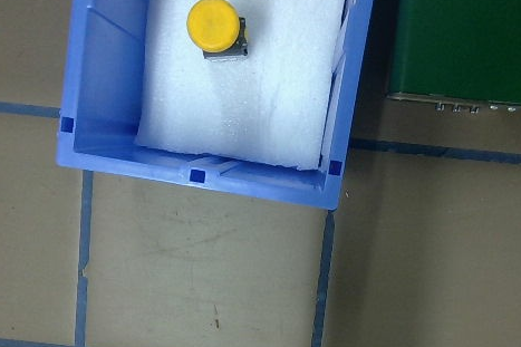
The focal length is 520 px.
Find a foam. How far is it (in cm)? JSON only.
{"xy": [256, 108], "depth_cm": 46.0}
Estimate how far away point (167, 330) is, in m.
0.528
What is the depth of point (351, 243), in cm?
51.4
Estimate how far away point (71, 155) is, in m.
0.361
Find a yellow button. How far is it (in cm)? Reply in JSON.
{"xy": [214, 22], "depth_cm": 37.5}
